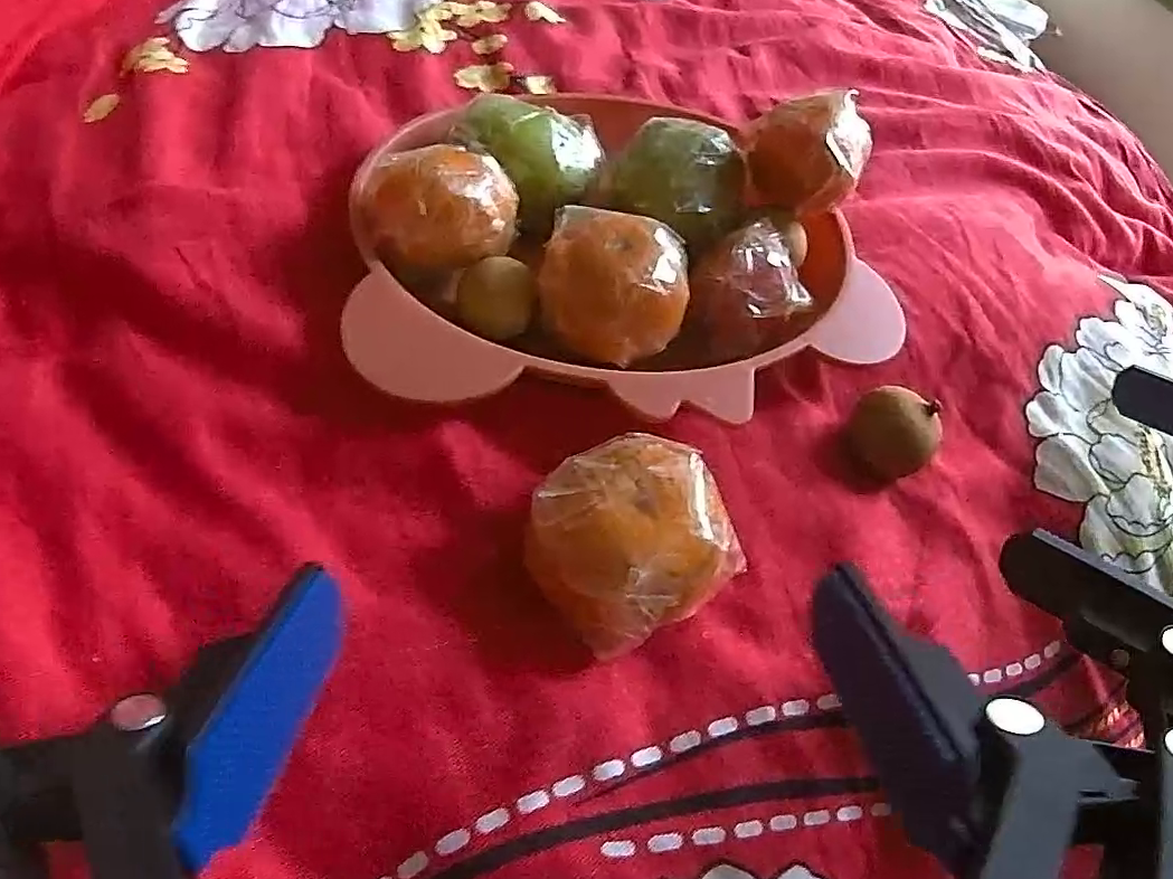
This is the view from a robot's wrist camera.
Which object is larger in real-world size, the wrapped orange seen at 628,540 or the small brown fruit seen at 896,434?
wrapped orange
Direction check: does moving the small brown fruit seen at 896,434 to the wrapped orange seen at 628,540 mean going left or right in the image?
left
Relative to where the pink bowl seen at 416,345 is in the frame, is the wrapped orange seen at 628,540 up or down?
down
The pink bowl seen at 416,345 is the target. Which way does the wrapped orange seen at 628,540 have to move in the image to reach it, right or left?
left
